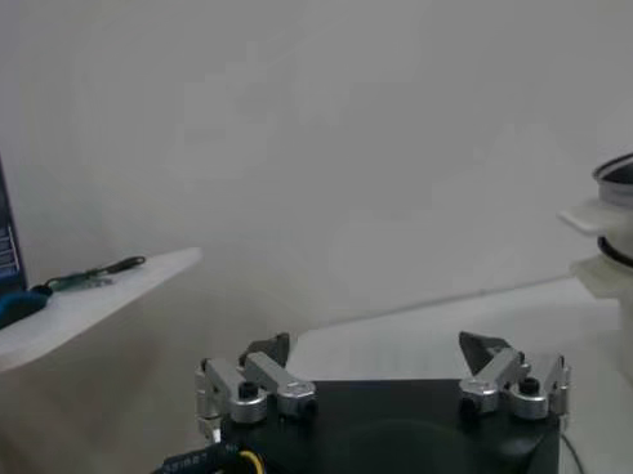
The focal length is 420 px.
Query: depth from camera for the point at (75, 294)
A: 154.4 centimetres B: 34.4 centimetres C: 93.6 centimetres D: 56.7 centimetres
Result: D
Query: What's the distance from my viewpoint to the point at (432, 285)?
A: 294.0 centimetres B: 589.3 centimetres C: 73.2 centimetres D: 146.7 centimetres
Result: C
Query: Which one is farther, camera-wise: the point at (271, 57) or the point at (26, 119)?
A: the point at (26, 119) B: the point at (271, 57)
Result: A
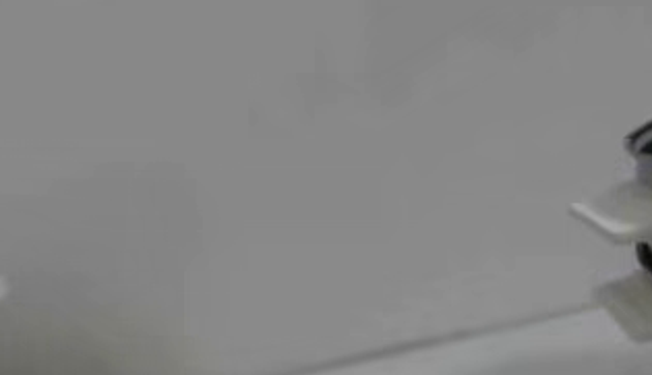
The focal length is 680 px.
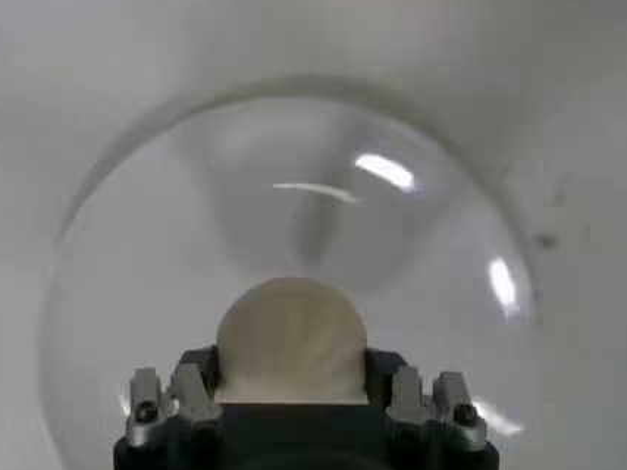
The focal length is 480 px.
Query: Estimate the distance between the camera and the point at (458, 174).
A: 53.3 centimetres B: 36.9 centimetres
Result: B
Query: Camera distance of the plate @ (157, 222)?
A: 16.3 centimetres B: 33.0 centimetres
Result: B
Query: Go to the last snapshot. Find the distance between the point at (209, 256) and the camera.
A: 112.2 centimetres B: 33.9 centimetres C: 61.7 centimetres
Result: B
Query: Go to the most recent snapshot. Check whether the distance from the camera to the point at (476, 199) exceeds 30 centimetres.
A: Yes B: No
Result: A
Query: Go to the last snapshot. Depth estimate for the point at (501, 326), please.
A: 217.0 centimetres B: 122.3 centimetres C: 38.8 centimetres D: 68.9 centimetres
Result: C
